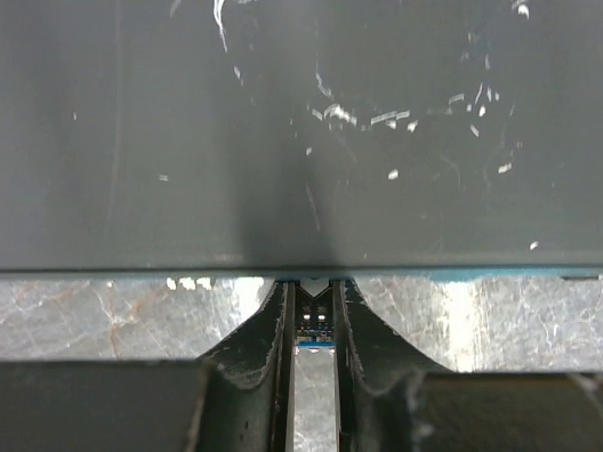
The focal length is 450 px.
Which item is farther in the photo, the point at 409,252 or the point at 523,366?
the point at 523,366

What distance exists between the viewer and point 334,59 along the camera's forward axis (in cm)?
11.9

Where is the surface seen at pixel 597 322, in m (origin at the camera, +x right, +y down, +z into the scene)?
(0.121, 0.039, 0.175)

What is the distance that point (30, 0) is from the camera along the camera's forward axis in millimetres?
118

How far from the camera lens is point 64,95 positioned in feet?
0.403

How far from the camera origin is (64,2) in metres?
0.118

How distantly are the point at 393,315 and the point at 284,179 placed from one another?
0.082 metres

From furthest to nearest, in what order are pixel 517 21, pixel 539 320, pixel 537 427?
pixel 539 320, pixel 517 21, pixel 537 427

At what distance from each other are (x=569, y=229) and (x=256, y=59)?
101 millimetres

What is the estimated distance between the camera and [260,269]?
0.430 feet

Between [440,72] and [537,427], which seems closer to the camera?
[537,427]

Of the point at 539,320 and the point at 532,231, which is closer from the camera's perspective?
the point at 532,231

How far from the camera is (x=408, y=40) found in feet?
0.384

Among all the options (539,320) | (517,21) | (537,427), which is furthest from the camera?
(539,320)

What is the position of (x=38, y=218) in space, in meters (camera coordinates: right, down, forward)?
(-0.075, -0.002, 0.130)

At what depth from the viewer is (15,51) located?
121 mm

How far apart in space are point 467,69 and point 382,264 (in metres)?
0.059

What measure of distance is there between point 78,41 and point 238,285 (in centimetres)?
9.8

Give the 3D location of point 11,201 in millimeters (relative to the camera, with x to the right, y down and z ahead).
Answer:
(-82, -7, 129)

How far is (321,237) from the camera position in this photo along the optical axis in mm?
128

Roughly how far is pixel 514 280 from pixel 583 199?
57mm

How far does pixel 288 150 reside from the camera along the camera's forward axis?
0.124 m

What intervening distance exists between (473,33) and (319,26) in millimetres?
41
